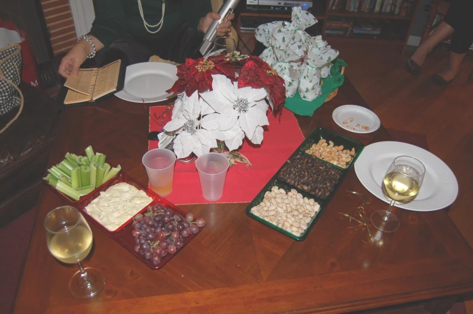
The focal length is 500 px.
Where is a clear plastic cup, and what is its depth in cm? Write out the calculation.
Location: (212, 175)
Endpoints: (212, 152), (213, 200)
Size in the image = √((213 - 212)² + (200 - 152)²) = 48 px
Real size ≈ 10.1 cm
Distance from the camera = focal length × real size / size in the image = 500 × 10.1 / 48 = 105.2 cm
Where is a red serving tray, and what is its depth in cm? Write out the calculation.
Location: (128, 226)
Endpoints: (47, 184), (182, 247)
Size in the image = √((182 - 47)² + (247 - 184)²) = 149 px
Real size ≈ 29.7 cm
Distance from the camera = focal length × real size / size in the image = 500 × 29.7 / 149 = 99.7 cm
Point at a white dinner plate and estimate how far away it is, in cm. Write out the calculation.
Location: (431, 185)
Endpoints: (358, 157), (457, 193)
Size in the image = √((457 - 358)² + (193 - 157)²) = 105 px
Real size ≈ 23.9 cm
Distance from the camera = focal length × real size / size in the image = 500 × 23.9 / 105 = 113.8 cm
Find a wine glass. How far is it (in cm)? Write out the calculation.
Location: (73, 248)
Endpoints: (58, 207), (91, 296)
Size in the image = √((91 - 58)² + (296 - 207)²) = 95 px
Real size ≈ 16.8 cm
Distance from the camera = focal length × real size / size in the image = 500 × 16.8 / 95 = 88.4 cm
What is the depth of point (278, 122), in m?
1.283
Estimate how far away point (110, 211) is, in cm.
101.3
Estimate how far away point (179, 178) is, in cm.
111.5
